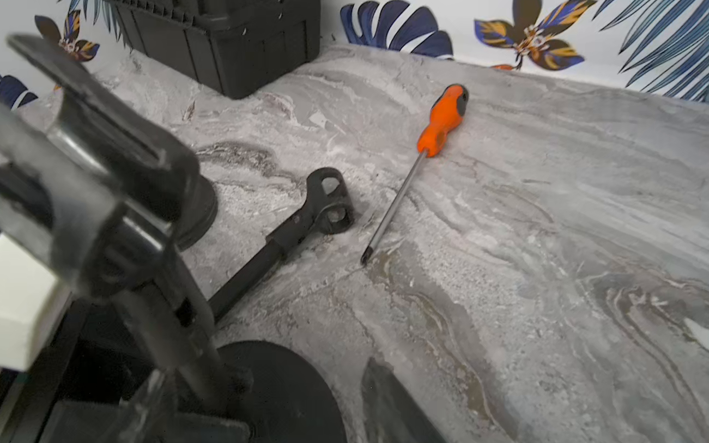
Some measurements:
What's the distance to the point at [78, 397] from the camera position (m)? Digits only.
0.140

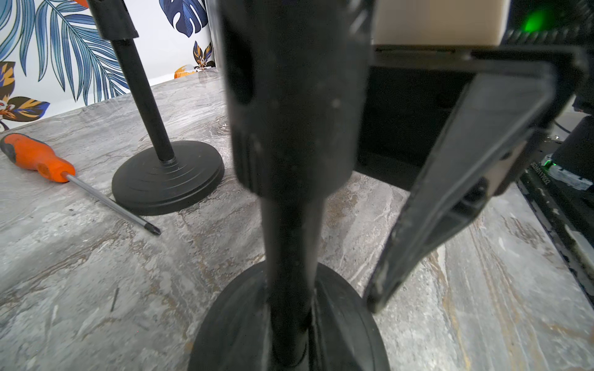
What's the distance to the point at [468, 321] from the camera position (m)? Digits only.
0.139

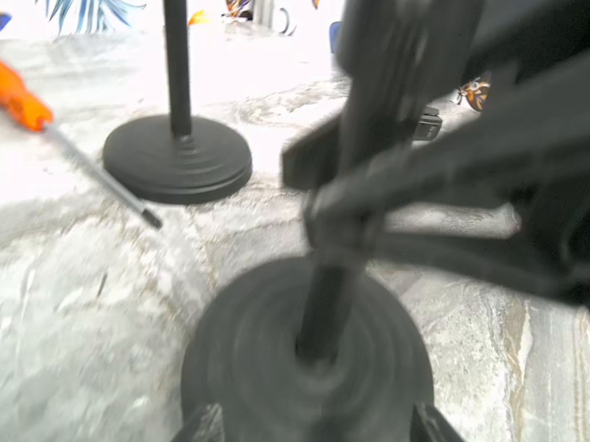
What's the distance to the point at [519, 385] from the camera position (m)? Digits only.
0.184

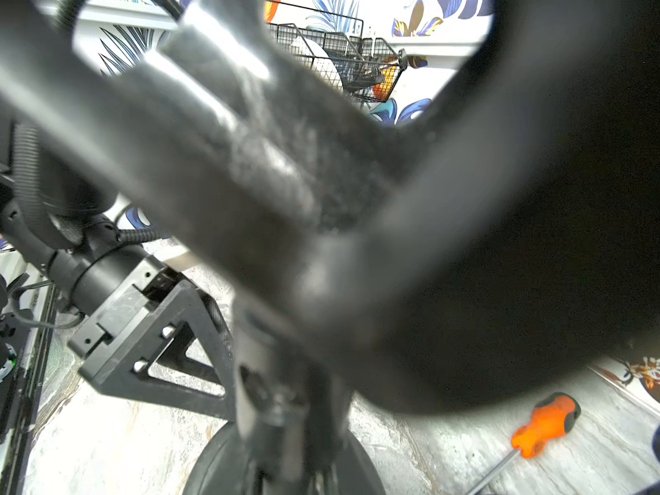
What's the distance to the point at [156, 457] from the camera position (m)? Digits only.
0.271

